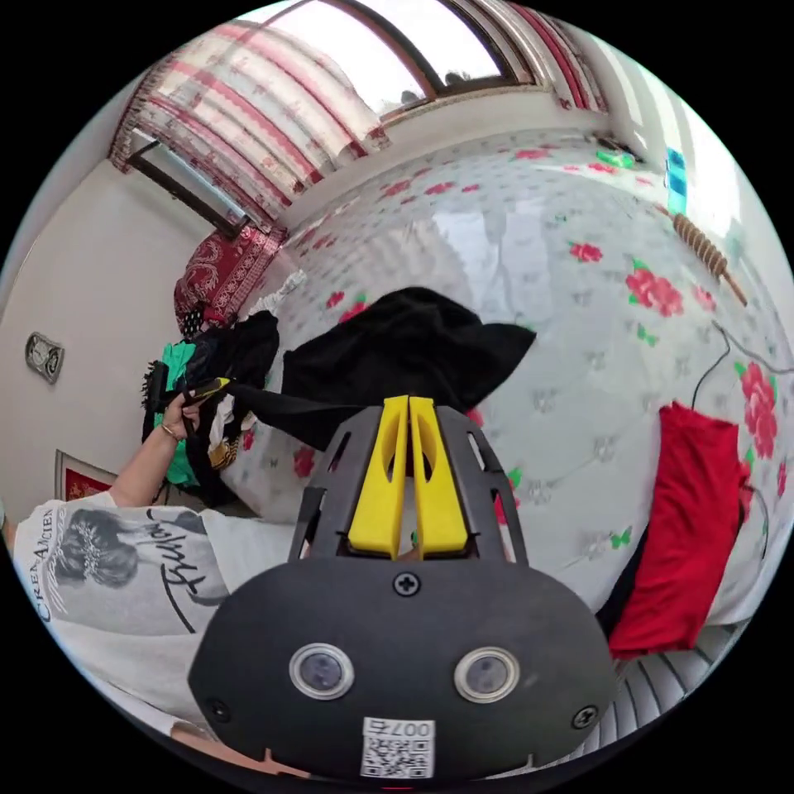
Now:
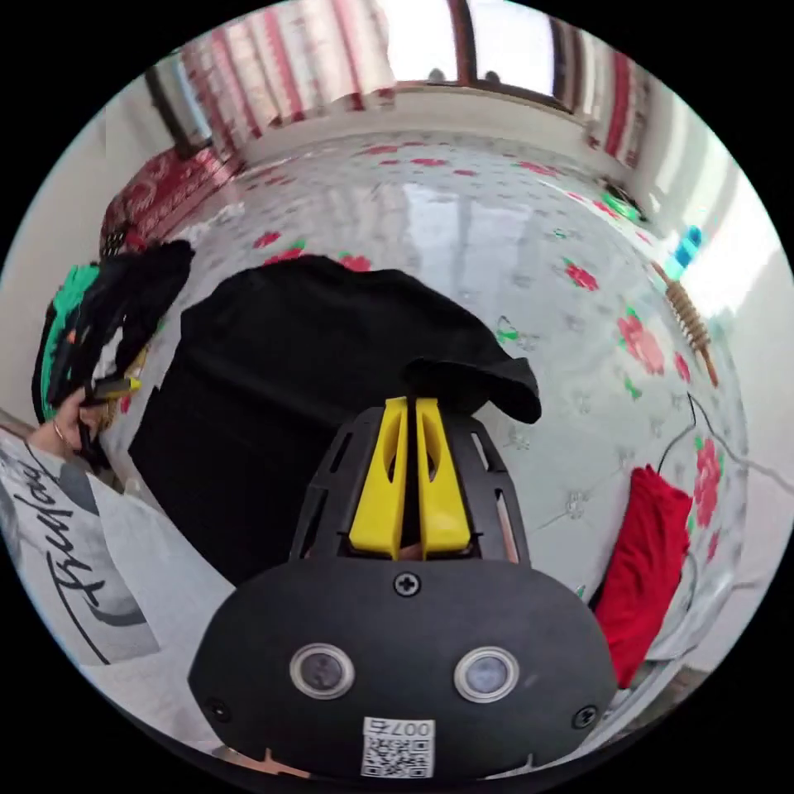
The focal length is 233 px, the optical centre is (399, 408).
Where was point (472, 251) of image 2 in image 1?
[488, 266]
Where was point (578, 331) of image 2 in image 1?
[585, 303]
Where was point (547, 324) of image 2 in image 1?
[557, 306]
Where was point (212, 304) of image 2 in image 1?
[310, 355]
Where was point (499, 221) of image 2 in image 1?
[506, 228]
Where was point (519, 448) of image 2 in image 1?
[544, 411]
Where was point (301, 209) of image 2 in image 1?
[355, 265]
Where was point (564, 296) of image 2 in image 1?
[570, 276]
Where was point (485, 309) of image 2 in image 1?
[505, 311]
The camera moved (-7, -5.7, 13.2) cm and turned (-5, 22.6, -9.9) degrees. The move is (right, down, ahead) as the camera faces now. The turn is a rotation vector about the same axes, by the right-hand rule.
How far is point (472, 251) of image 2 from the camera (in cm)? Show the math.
Match in image 1: (488, 266)
Lens distortion: too large to triangulate
Estimated depth ≈ 41.8 cm
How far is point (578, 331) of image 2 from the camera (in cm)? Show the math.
Match in image 1: (585, 303)
Lens distortion: too large to triangulate
Estimated depth ≈ 34.2 cm
